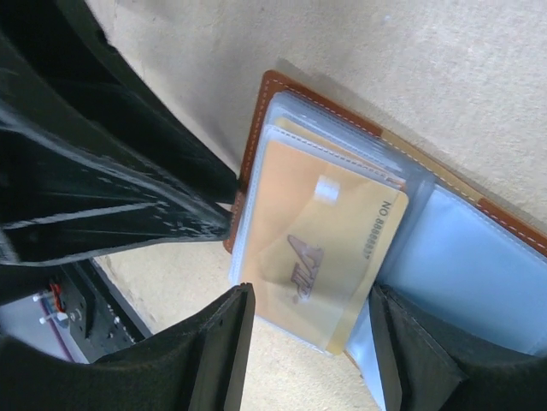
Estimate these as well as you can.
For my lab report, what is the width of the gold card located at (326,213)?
55 millimetres
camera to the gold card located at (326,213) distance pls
139 millimetres
